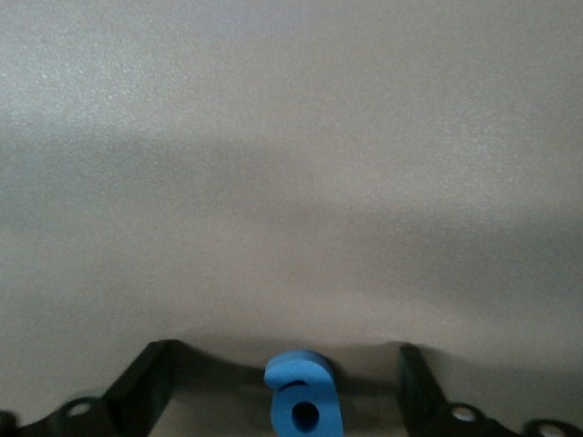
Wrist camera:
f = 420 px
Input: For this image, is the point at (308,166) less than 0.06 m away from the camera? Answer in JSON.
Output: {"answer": false}
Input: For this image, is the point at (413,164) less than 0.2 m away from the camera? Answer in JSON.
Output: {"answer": true}
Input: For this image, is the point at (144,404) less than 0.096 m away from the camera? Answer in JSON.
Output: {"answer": false}
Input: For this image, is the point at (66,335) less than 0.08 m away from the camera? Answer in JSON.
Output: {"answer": false}
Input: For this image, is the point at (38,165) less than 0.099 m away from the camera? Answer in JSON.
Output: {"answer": false}
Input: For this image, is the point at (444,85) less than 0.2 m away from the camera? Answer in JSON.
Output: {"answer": true}
